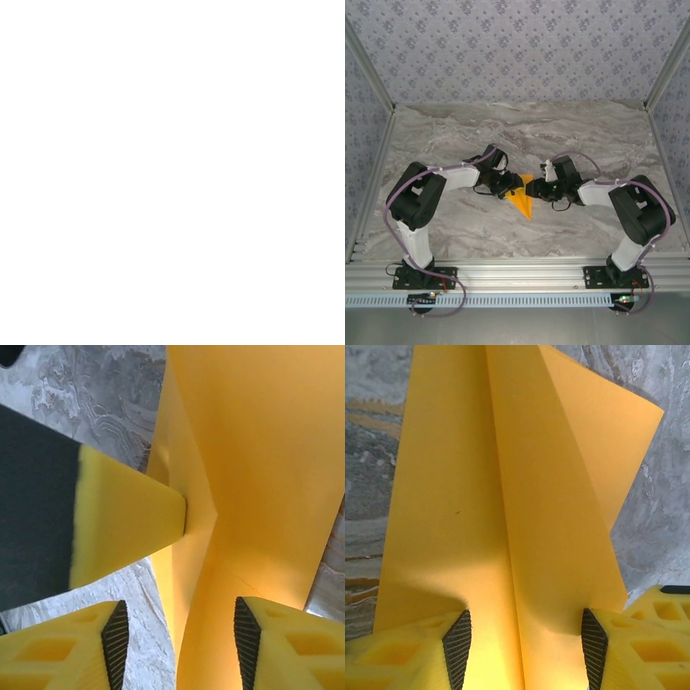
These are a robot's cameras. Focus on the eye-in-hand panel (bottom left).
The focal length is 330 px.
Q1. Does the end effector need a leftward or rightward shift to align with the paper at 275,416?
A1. Right

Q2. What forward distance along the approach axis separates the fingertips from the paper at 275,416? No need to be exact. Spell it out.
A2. Four centimetres

